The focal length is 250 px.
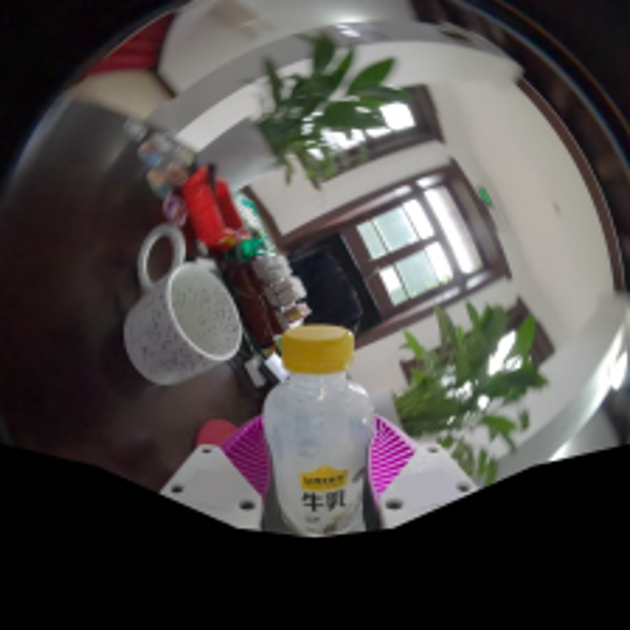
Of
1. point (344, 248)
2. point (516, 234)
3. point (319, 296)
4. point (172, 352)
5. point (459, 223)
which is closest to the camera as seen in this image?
point (172, 352)

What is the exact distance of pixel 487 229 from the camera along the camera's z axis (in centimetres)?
267.7

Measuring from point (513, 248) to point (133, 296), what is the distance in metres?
4.05

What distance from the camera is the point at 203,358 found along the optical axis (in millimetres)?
172

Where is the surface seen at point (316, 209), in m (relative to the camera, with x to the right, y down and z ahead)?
(0.010, -1.443, 3.194)

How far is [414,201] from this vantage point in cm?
319.5

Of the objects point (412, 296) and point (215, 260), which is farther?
point (412, 296)

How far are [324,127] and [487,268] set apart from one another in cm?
376.8

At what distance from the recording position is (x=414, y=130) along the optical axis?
2.60 meters

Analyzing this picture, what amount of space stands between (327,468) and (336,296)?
2.705ft

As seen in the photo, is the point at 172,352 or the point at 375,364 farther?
the point at 375,364

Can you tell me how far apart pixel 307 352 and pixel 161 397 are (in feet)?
0.59

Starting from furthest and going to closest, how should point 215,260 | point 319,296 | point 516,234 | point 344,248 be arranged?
point 516,234 → point 344,248 → point 319,296 → point 215,260

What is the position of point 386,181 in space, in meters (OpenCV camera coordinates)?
(0.975, -1.822, 2.933)

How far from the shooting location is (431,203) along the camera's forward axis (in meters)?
3.15

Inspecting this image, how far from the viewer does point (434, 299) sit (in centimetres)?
328.1

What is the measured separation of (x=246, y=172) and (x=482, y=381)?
708 mm

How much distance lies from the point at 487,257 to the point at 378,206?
187.3 centimetres

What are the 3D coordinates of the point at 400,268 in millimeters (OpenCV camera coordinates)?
(1253, -671, 3446)

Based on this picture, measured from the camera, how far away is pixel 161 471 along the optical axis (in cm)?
14.4

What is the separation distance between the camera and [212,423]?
9.19 inches

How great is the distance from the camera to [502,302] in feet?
9.21

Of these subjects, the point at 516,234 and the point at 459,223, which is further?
the point at 459,223
